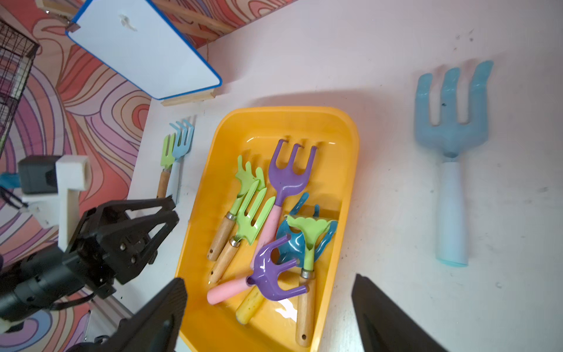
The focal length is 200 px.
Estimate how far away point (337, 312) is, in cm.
26.2
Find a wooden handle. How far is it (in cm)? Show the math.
Position in the image: (227, 223)
Endpoints: (211, 260), (230, 219)
Span in pixels = sqrt((230 - 211)^2 + (260 - 219)^2) = 45 px
Physical span ≈ 8.2 cm
Depth = focal length * physical span / span in pixels = 200 * 8.2 / 45 = 36.4 cm
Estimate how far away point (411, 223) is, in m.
0.243
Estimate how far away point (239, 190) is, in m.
0.393
